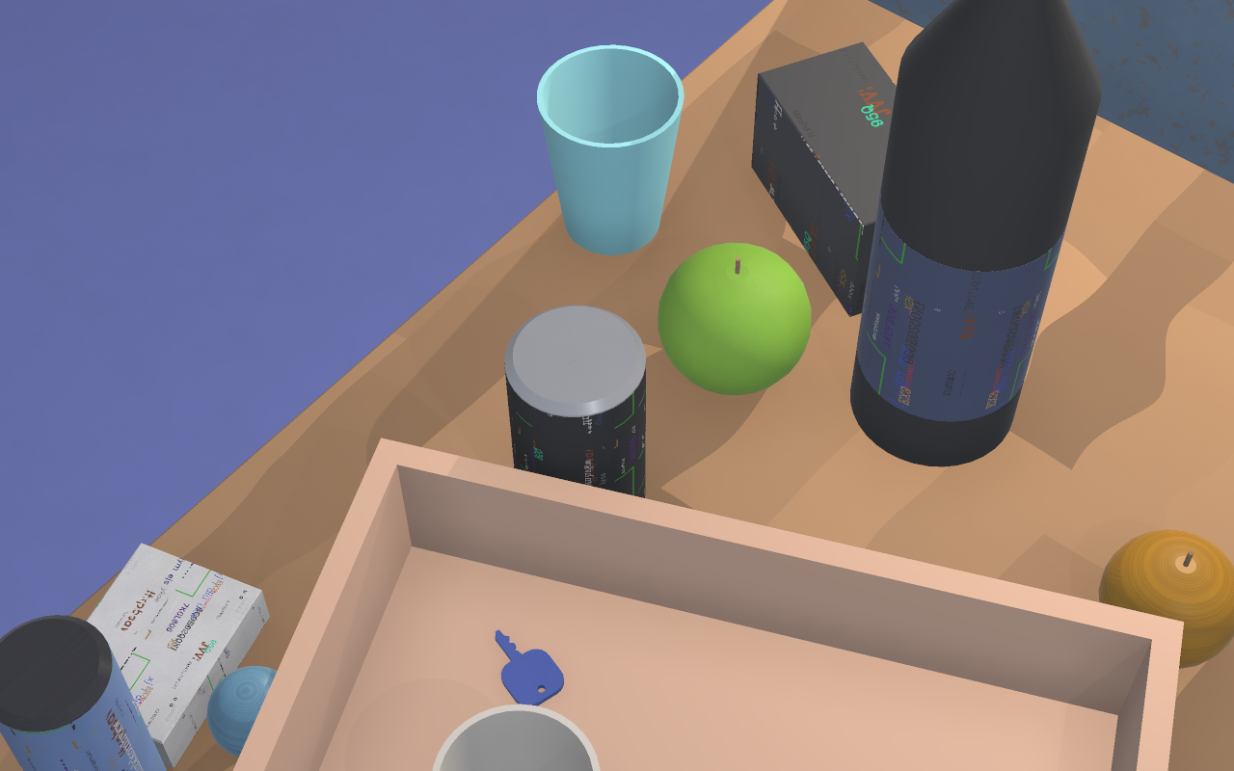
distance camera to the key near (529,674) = 87.8 centimeters
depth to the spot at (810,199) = 101.8 centimeters
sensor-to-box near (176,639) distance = 86.8 centimeters
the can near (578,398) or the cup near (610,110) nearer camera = The can
